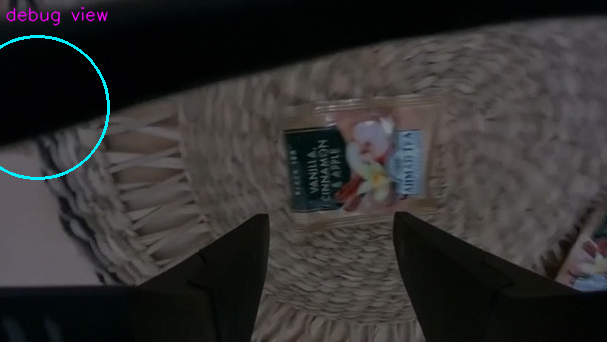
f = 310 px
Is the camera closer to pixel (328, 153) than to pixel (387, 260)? yes
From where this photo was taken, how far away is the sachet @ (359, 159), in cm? 16.1 cm
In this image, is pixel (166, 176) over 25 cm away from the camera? no
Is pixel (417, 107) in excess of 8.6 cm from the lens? yes
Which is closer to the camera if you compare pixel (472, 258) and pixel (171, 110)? pixel (472, 258)
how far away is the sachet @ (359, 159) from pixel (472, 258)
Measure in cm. 9.5 cm
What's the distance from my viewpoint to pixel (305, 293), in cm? 18.9 cm
